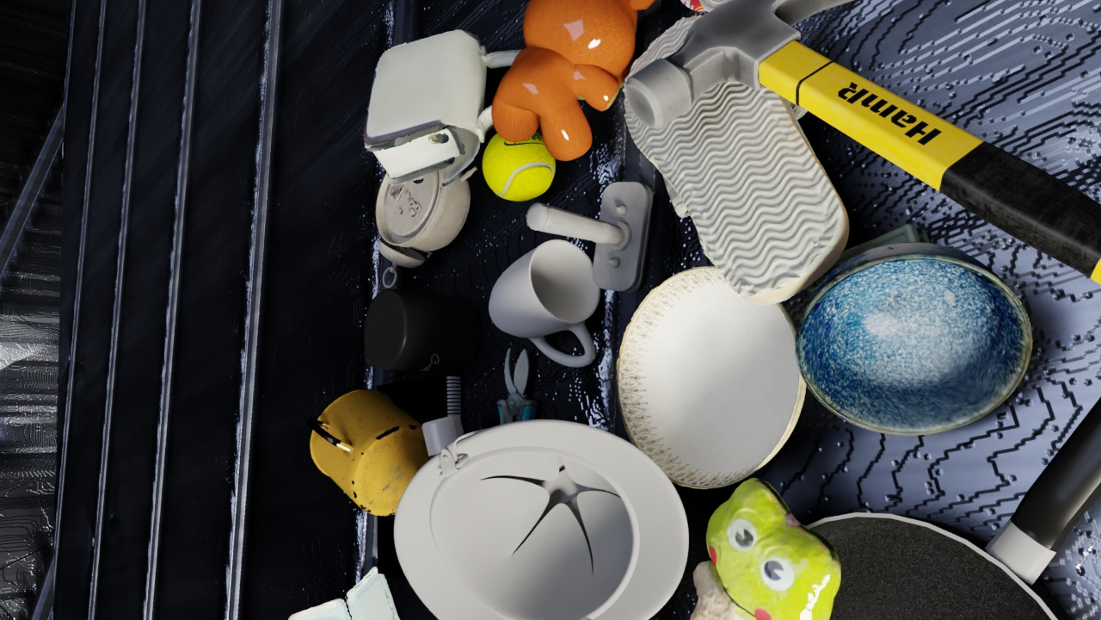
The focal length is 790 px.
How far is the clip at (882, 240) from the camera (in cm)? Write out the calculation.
Edges: (830, 269), (928, 238)
Physical size ≈ 6.3 cm
Size in pixels = sqrt((928 - 830)^2 + (269 - 238)^2) = 103 px
Depth = focal length * physical size / size in pixels = 790 * 6.3 / 103 = 48.3 cm
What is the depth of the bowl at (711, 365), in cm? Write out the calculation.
Edges: (711, 267), (711, 489)
Physical size ≈ 15.0 cm
Size in pixels = 489 - 267 = 222 px
Depth = focal length * physical size / size in pixels = 790 * 15.0 / 222 = 53.4 cm
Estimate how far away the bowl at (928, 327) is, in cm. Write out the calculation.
Edges: (795, 341), (1033, 341)
Physical size ≈ 13.3 cm
Size in pixels = 1033 - 795 = 238 px
Depth = focal length * physical size / size in pixels = 790 * 13.3 / 238 = 44.1 cm
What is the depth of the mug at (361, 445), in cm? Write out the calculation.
Edges: (309, 420), (398, 504)
Physical size ≈ 12.0 cm
Size in pixels = sqrt((398 - 309)^2 + (504 - 420)^2) = 122 px
Depth = focal length * physical size / size in pixels = 790 * 12.0 / 122 = 77.7 cm
